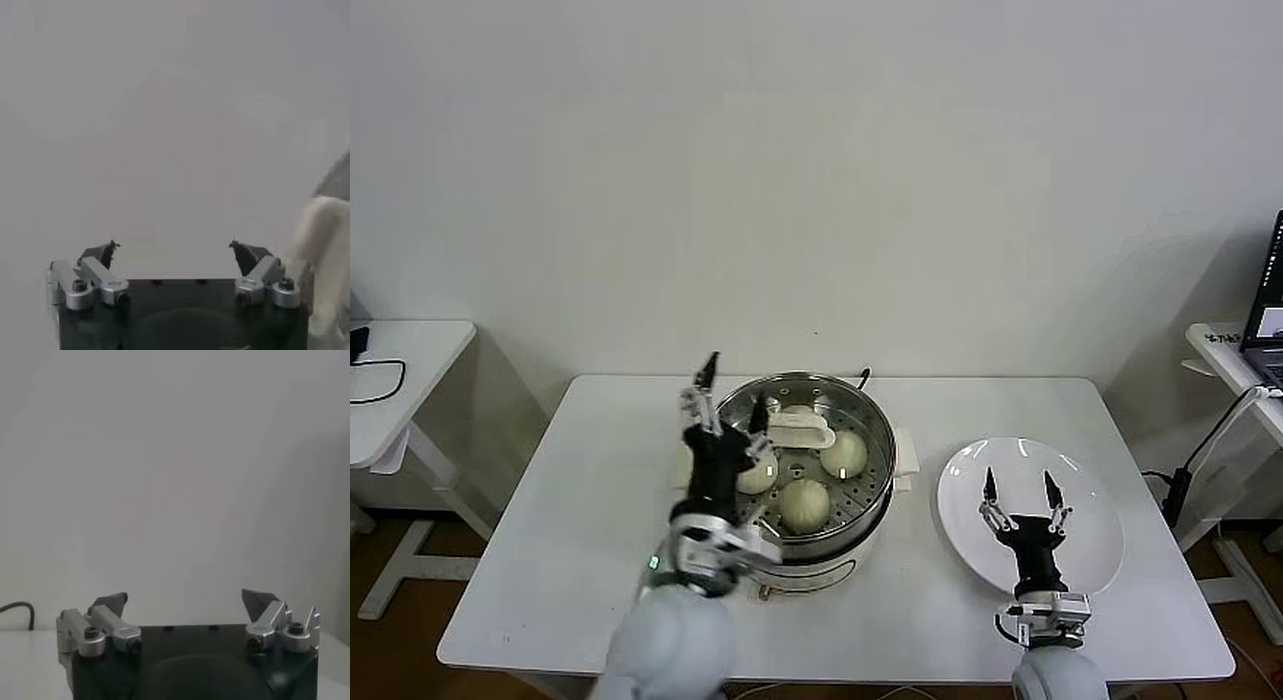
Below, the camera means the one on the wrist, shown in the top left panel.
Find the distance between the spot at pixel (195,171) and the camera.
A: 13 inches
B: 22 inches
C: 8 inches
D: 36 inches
B
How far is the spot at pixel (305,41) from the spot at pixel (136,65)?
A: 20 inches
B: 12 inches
B
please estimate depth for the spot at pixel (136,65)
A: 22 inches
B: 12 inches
A
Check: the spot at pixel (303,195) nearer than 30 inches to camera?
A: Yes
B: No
A
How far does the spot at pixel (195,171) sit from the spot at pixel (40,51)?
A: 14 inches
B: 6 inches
A
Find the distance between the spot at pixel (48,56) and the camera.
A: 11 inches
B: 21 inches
B
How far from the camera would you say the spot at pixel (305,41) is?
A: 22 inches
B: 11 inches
A
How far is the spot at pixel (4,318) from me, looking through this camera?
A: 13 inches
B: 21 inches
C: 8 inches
B
